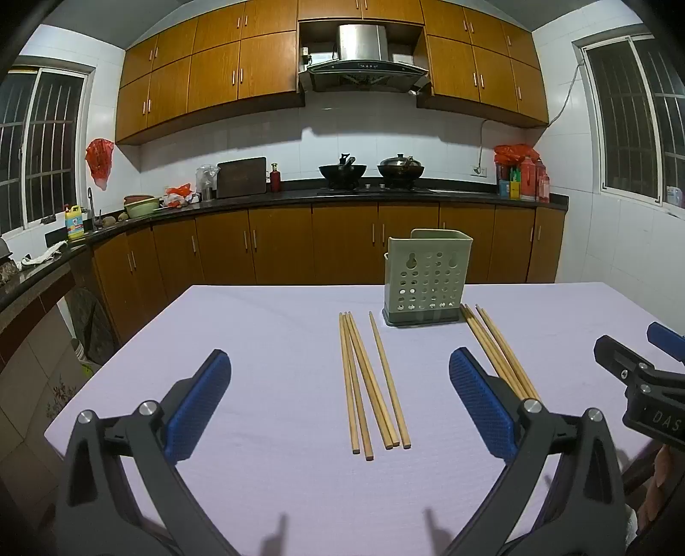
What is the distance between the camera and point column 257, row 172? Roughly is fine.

187 cm.

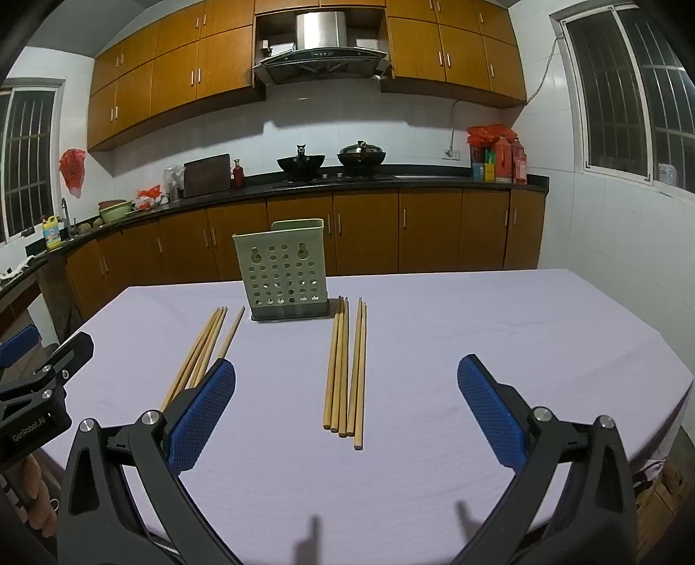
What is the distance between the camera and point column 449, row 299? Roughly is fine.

46 cm.

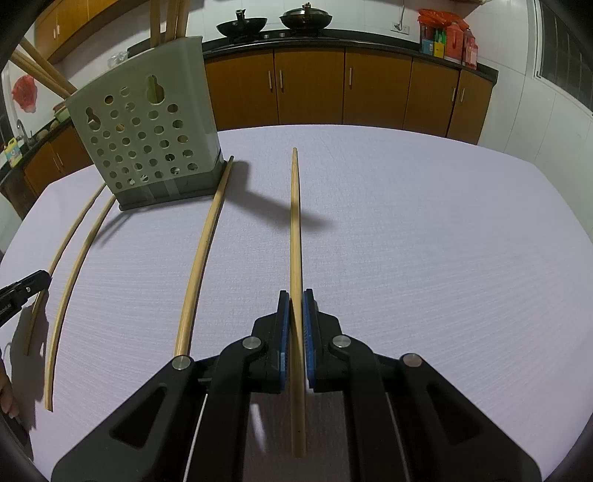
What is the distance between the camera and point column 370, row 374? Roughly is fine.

6 cm.

